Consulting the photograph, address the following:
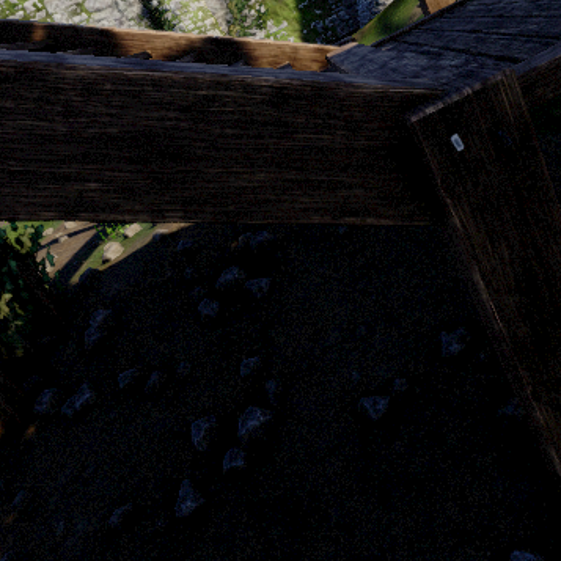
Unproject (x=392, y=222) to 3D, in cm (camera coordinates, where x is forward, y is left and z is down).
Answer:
(182, -42, -22)

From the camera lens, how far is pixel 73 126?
5.39 ft

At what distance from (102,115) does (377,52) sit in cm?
208

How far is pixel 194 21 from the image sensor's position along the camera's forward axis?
24105 millimetres

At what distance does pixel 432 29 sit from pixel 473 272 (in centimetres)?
288

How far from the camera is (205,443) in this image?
181 inches

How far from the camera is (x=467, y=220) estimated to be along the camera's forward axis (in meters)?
1.71

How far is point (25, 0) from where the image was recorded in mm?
24630

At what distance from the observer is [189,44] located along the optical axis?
13.9 ft

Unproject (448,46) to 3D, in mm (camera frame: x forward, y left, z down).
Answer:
(2951, -1092, -1516)

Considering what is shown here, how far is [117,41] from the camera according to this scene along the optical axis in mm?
4219

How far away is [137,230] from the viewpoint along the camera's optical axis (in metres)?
8.80

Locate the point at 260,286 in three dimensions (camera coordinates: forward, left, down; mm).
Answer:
(5507, 171, 34)

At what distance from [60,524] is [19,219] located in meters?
3.96

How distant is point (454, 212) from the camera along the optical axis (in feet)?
5.57

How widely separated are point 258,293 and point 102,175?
3.83 metres
